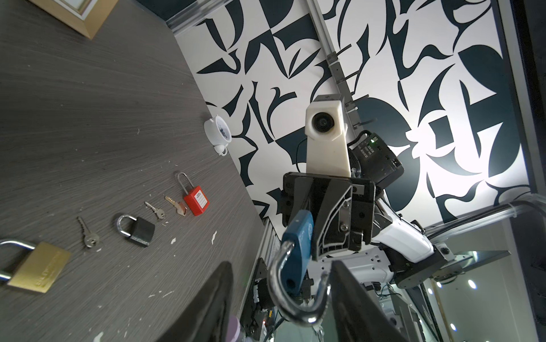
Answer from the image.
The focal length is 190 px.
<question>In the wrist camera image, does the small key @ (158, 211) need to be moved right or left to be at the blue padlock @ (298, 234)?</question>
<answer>right</answer>
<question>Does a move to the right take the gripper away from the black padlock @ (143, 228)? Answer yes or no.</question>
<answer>yes</answer>
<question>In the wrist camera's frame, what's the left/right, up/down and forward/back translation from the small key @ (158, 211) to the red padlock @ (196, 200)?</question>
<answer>right: 1.3 inches; up: 0.2 inches; forward: 2.8 inches</answer>
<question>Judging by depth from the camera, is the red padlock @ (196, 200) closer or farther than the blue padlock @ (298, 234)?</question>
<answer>farther</answer>
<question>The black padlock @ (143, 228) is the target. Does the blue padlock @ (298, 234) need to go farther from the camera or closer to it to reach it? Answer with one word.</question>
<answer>farther</answer>
